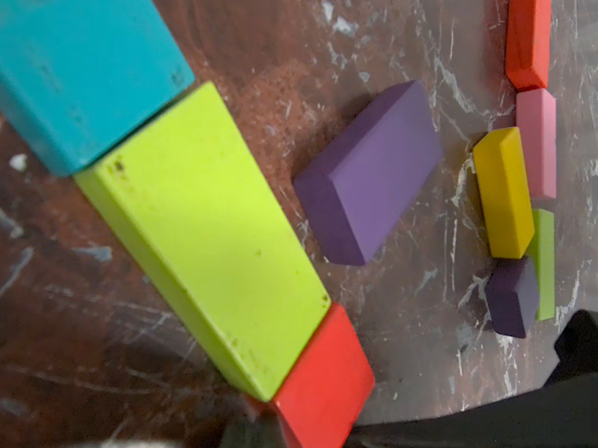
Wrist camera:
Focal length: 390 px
[request] Tell me the width of the magenta block near column 358, row 185 in the real world. [cm]
[reply] Best guess: 3.2 cm.
[request] How far does the yellow bar near column 177, row 190 lie from the point of view of this shot, in cm?
[reply] The yellow bar near column 177, row 190 sits about 7.2 cm away.
